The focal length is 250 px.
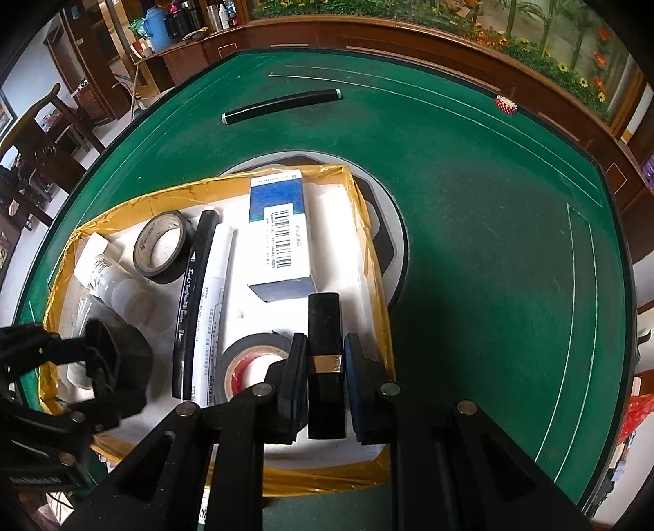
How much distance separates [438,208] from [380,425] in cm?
16.9

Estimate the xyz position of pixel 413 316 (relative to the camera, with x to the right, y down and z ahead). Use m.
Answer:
(0.055, 0.027, 0.151)

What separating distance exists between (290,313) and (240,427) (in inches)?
3.74

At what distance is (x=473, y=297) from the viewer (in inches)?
5.98

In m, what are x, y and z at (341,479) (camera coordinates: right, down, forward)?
(0.007, 0.092, 0.085)

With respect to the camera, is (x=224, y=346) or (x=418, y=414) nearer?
(x=418, y=414)

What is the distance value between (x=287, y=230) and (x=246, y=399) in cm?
9.0

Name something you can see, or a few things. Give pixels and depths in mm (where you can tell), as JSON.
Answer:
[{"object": "silver band", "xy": [325, 364]}, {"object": "red-cored black tape roll", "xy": [245, 360], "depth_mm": 130}, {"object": "wooden rail", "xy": [450, 45]}, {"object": "black marker", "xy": [282, 105], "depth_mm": 243}]

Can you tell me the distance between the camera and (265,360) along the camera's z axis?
0.458ft

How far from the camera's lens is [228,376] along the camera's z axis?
0.408 feet

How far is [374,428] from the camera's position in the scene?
0.061 m

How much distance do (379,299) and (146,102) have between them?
7.866ft

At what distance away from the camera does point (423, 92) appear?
26.0cm

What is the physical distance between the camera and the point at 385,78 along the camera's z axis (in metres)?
0.279

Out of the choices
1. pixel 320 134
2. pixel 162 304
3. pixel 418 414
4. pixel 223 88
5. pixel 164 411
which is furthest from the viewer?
pixel 223 88

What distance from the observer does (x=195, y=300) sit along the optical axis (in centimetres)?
14.4

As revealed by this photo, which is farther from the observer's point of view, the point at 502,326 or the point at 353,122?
the point at 353,122

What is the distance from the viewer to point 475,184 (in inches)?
7.51
